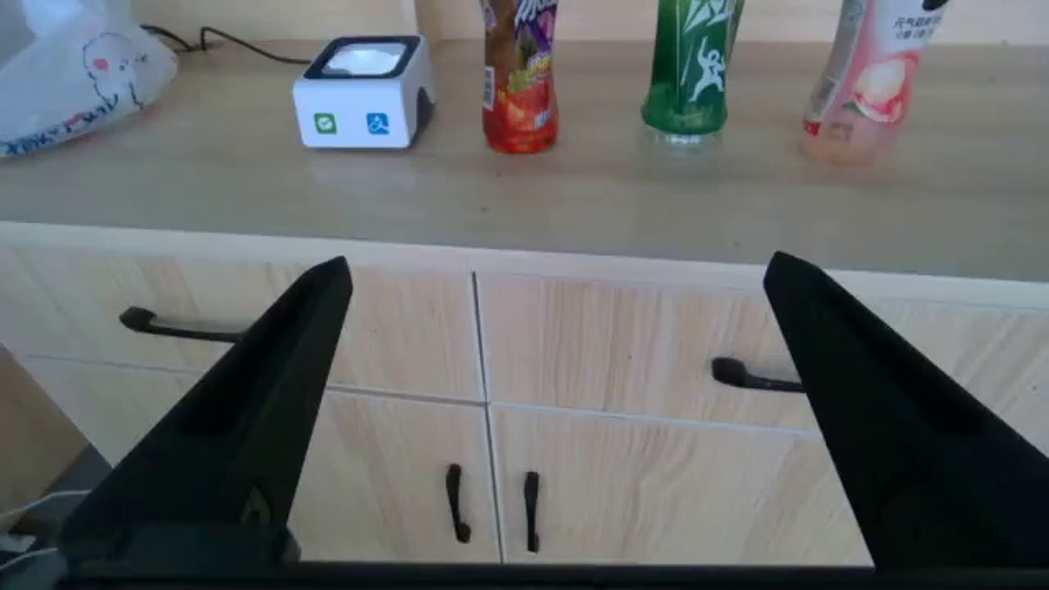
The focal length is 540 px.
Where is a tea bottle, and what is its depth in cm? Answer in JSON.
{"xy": [520, 79], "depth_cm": 41.9}
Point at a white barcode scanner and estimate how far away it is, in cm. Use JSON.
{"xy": [364, 92], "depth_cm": 44.8}
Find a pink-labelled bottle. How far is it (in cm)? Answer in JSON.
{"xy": [866, 86], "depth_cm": 39.4}
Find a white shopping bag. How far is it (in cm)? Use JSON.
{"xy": [66, 90], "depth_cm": 50.2}
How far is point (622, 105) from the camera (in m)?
0.55
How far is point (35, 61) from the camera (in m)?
0.49
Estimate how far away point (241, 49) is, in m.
0.74
